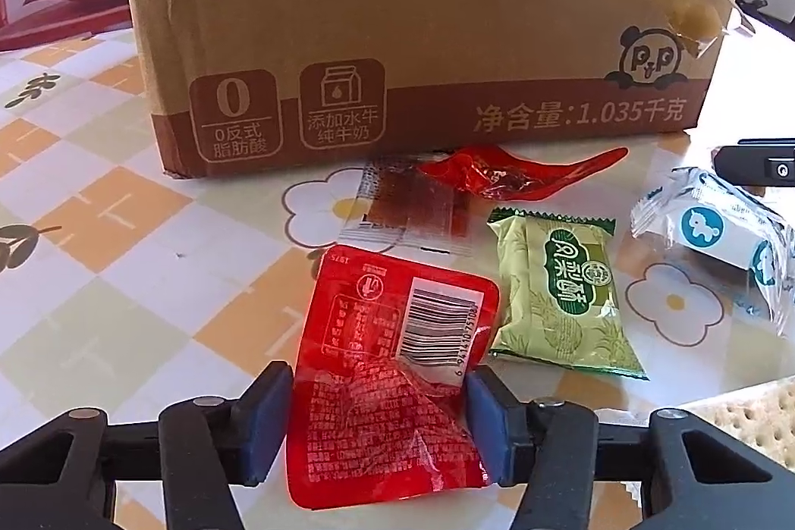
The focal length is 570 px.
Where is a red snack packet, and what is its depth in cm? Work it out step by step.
Location: (393, 333)
Endpoints: (384, 500), (399, 259)
Size in the image = sqrt((399 - 384)^2 + (500 - 259)^2) = 241 px
Physical size ≈ 6.4 cm
Depth = focal length * physical size / size in the image = 570 * 6.4 / 241 = 15.1 cm
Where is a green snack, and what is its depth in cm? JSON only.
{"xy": [561, 317], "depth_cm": 17.3}
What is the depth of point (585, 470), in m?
0.076
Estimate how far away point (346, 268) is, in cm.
15.8
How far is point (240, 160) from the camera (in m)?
0.239
